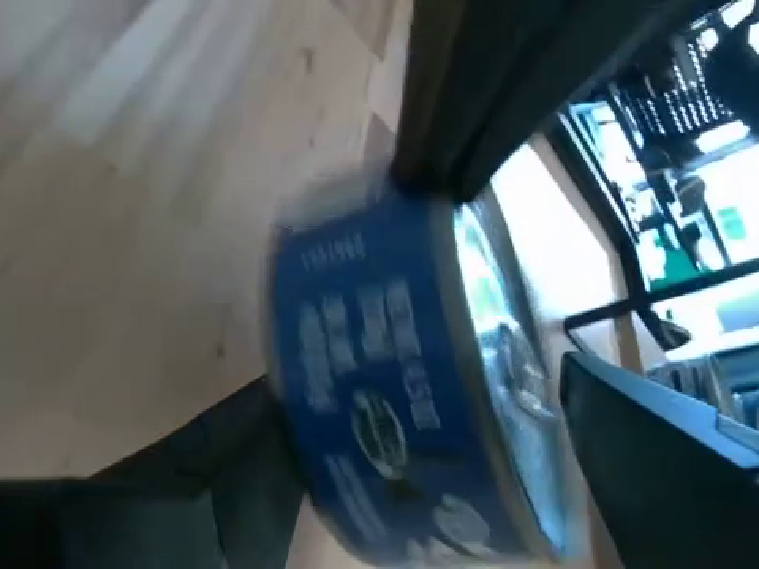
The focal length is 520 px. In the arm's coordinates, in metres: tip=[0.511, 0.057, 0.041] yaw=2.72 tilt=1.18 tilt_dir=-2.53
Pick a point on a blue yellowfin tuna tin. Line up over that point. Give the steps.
Blue yellowfin tuna tin: pixel (411, 384)
Going straight down, the gripper lands at: (294, 417)
Error right in the picture ≈ -0.032 m, after correcting for the viewing angle (in raw pixels, the point is right of the landing spot)
Error up in the picture ≈ -0.016 m, after correcting for the viewing angle (in raw pixels, the point is above the landing spot)
Picture right, in the arm's axes = (cos(yaw), sin(yaw)) = (cos(2.72), sin(2.72)) = (-0.912, 0.409)
Picture up, in the arm's axes = (-sin(yaw), cos(yaw)) = (-0.409, -0.912)
Move = error right × picture right + error up × picture up = -0.032 × (-0.912, 0.409) + (-0.016) × (-0.409, -0.912) = (0.036, 0.002) m
Goal = tip + move = (0.511, 0.057) + (0.036, 0.002) = (0.547, 0.059) m
Length of the move = √(0.036² + 0.002²) = 0.036 m
Already lined up (within 0.02 m)? 0.036 ≥ 0.02, so no
